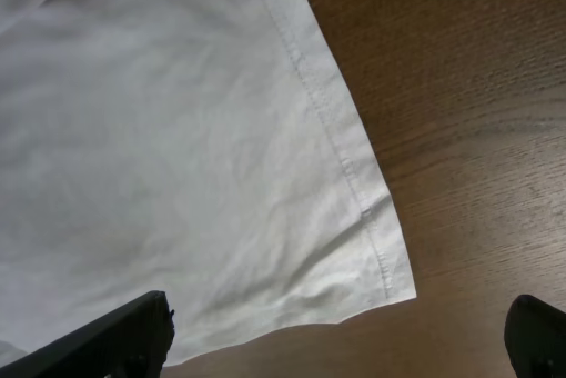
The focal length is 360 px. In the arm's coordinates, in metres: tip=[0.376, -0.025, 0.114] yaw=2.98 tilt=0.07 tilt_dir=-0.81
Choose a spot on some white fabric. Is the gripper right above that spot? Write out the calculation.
White fabric: pixel (184, 181)
Where the gripper would land: (352, 160)
Offset right in the picture ≈ -0.104 m
Offset up in the picture ≈ -0.017 m
Picture right, in the arm's axes = (cos(yaw), sin(yaw)) = (cos(2.98), sin(2.98)) = (-0.987, 0.161)
Picture up, in the arm's axes = (-sin(yaw), cos(yaw)) = (-0.161, -0.987)
Move = offset right · picture right + offset up · picture up = -0.104 · (-0.987, 0.161) + (-0.017) · (-0.161, -0.987) = (0.105, 0.000) m
Goal = tip + move = (0.376, -0.025) + (0.105, 0.000) = (0.481, -0.025) m
Length of the move = √(0.105² + 0.000²) = 0.105 m
Lined up (within 0.02 m)? 0.105 ≥ 0.02, so no
